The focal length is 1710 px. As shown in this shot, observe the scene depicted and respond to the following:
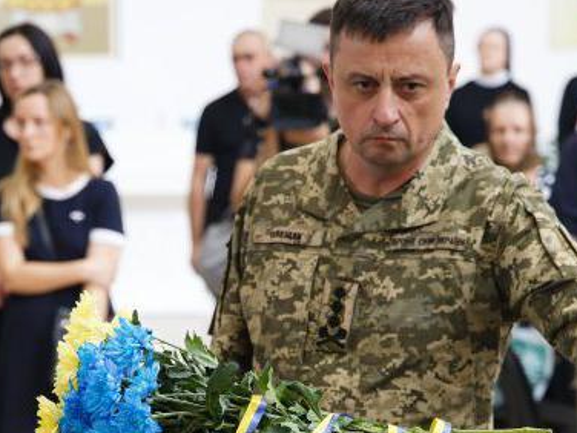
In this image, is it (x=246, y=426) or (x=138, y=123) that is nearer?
(x=246, y=426)

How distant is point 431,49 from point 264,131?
12.1ft

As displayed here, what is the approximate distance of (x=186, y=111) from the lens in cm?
1115

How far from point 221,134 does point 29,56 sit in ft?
3.65

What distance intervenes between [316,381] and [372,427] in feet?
1.13

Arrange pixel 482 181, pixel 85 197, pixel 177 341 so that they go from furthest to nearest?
1. pixel 177 341
2. pixel 85 197
3. pixel 482 181

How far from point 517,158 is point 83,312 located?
4.16 metres

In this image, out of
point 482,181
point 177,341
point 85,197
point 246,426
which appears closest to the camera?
point 246,426

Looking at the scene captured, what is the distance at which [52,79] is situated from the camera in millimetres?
6144

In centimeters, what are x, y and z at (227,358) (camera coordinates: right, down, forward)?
(-11, 26, 313)

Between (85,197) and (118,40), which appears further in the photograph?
(118,40)

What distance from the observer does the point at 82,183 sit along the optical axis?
19.0 feet

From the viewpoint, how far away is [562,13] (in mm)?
11137

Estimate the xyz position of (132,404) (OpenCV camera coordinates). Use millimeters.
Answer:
(-208, 251, 2281)

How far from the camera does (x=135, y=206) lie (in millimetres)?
11113

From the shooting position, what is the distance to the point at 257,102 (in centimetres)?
700

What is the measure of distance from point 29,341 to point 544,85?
20.0 ft

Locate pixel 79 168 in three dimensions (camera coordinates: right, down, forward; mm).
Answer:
(-711, -164, 5806)

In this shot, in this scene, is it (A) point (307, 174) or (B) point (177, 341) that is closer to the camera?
(A) point (307, 174)

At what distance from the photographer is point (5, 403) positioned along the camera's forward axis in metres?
5.61

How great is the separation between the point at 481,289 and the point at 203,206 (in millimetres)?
4426

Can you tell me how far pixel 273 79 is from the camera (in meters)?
5.95

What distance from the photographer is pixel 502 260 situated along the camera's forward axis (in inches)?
113
